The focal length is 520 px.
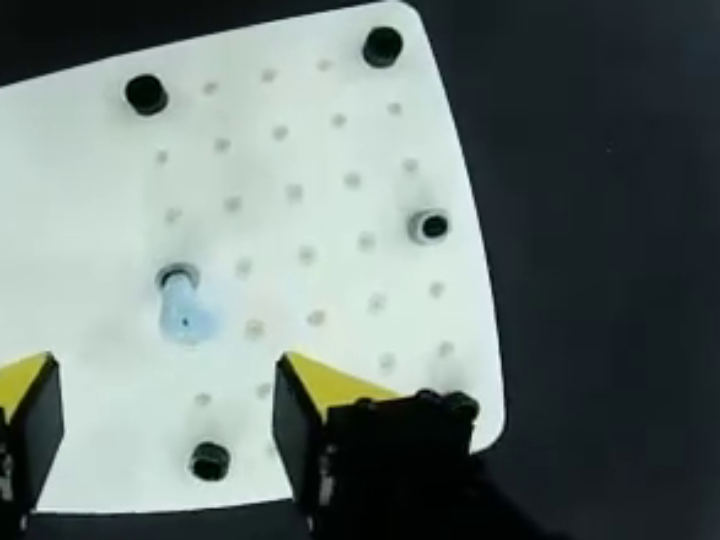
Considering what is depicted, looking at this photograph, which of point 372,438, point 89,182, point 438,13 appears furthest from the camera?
point 438,13

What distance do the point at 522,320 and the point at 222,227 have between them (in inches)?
4.36

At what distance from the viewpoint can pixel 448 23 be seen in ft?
0.586

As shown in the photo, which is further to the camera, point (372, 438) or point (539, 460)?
point (539, 460)

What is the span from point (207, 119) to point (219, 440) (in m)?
0.105

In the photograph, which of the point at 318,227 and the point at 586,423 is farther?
the point at 586,423

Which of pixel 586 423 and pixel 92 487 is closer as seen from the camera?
pixel 92 487

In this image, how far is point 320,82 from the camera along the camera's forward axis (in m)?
0.164

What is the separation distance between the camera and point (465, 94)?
0.179 meters

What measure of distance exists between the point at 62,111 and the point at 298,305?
0.103 metres

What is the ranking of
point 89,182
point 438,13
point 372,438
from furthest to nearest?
1. point 438,13
2. point 89,182
3. point 372,438

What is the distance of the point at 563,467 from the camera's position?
0.188 m

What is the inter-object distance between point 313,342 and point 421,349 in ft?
0.118

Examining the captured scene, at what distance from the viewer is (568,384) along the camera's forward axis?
0.188 meters

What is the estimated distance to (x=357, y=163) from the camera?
0.166 meters

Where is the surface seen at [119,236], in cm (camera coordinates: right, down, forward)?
(-7.6, -0.9, 15.2)

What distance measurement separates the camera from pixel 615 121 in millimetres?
192

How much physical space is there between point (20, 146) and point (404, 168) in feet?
0.429

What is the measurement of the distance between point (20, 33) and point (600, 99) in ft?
0.765

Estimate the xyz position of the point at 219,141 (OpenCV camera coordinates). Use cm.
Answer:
(-4.4, -4.1, 15.8)

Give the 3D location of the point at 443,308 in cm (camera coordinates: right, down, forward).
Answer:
(2.8, 1.3, 17.2)

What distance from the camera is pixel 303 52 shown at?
16.2 centimetres

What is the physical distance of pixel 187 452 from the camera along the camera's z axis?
15.7cm
